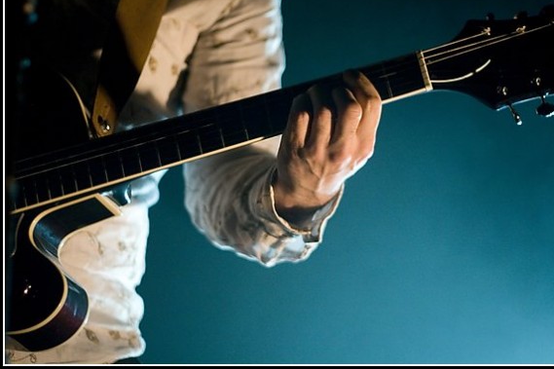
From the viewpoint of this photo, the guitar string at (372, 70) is 109.4 cm away.
